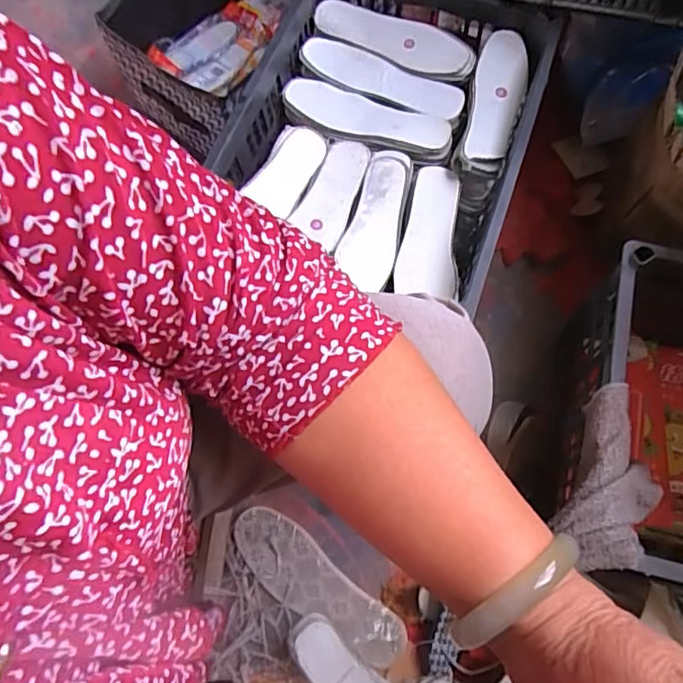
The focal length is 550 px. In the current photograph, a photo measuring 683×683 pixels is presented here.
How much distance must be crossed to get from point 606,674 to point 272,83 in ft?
2.479

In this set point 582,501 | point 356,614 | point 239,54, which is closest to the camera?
point 582,501

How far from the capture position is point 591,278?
2.646ft

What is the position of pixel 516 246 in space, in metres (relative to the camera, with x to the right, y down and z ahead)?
(0.291, -0.157, 0.887)

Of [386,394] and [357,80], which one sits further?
[357,80]

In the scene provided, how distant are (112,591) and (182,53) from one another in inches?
39.53

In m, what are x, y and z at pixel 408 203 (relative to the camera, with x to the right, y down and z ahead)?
(0.088, -0.176, 0.695)

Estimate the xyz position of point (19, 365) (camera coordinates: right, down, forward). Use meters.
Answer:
(-0.109, 0.008, 0.200)

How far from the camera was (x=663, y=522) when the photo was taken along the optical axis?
67.4 centimetres

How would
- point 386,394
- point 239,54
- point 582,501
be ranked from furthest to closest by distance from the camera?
point 239,54 → point 582,501 → point 386,394

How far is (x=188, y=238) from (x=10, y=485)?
0.112m

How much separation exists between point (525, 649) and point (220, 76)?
103.2 centimetres

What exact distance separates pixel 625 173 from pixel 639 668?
83.5 cm

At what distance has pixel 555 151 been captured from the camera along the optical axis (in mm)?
941

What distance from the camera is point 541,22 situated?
70.2 cm

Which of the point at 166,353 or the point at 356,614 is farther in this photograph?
the point at 356,614

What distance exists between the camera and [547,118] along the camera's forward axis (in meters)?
0.929

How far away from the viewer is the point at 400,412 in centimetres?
27.1

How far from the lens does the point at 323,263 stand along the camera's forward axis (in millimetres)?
299

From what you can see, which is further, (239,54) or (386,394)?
(239,54)

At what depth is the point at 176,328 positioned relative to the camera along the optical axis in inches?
9.96

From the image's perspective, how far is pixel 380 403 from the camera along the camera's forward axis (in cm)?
27.1

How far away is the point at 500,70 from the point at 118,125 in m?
0.653
